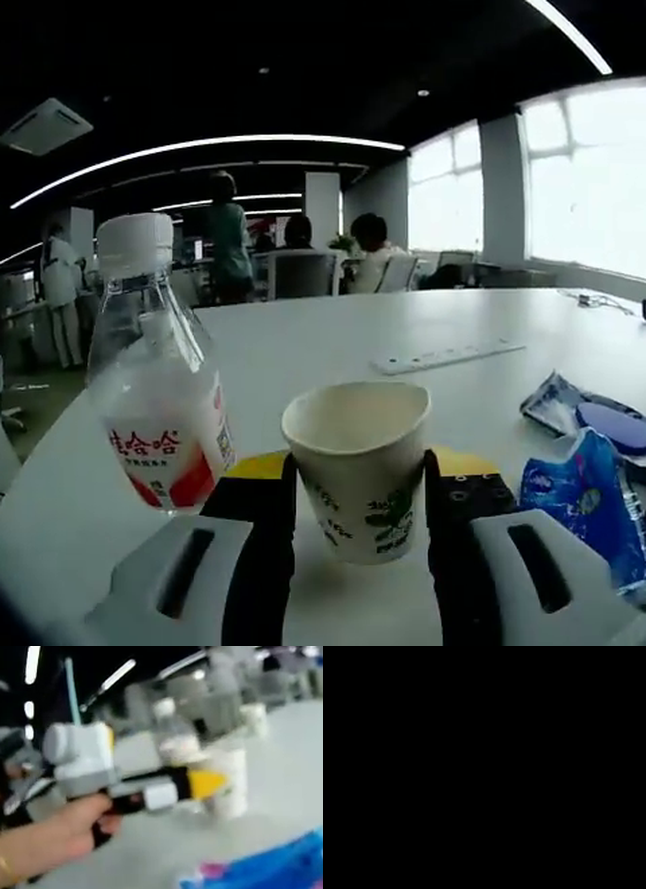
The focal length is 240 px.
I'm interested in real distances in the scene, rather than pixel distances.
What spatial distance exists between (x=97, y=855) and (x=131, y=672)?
5320 millimetres

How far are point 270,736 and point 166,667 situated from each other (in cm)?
507.9

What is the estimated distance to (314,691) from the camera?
12.840 ft

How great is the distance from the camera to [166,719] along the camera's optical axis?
35.2 cm

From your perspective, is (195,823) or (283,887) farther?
(195,823)

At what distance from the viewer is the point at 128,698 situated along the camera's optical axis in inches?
208.12

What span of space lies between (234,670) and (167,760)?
3.243m

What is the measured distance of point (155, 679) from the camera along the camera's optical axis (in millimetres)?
5278

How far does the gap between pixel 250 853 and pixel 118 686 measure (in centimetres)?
542.2

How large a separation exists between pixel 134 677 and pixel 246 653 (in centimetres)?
246.9

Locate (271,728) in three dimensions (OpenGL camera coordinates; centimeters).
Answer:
(32.1, 12.4, -67.5)

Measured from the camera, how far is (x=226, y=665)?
10.270ft

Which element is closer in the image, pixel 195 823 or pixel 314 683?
pixel 195 823

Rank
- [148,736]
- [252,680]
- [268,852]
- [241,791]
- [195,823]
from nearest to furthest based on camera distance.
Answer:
1. [268,852]
2. [241,791]
3. [195,823]
4. [148,736]
5. [252,680]

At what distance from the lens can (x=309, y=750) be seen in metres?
0.416

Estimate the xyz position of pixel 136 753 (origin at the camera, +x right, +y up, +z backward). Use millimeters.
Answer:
(-205, 120, -2007)

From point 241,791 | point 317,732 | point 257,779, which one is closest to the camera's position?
point 241,791

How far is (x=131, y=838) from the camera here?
0.394 m

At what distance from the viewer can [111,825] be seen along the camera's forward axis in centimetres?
27.9

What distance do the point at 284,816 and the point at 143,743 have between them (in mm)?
1795

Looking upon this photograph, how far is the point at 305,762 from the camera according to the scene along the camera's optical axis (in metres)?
0.379

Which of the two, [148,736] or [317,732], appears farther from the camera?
[148,736]

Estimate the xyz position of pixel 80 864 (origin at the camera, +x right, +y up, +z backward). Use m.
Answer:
(-0.150, -0.158, -0.390)
